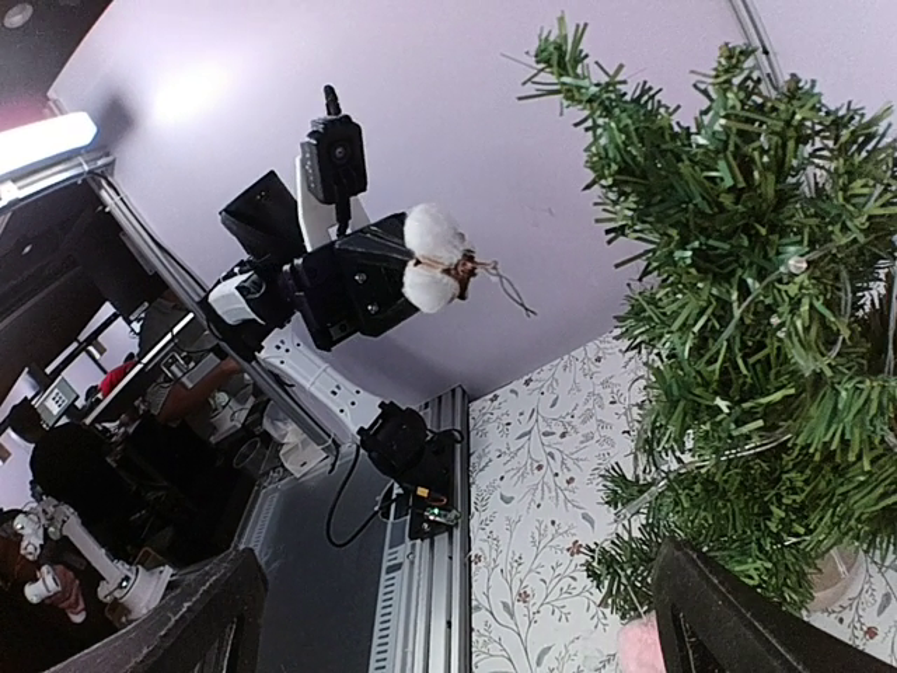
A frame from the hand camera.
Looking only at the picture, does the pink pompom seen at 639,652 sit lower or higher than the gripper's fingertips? lower
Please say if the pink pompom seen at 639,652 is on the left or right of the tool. right
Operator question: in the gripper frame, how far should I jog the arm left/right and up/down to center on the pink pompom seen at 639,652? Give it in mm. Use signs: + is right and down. (108, 171)
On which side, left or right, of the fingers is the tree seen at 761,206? right
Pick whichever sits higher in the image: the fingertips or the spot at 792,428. the spot at 792,428
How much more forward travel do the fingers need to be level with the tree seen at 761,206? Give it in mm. 80
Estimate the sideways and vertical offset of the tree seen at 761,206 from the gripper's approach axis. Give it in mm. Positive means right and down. (106, -68)
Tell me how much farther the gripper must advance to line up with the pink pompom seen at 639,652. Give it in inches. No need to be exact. 2
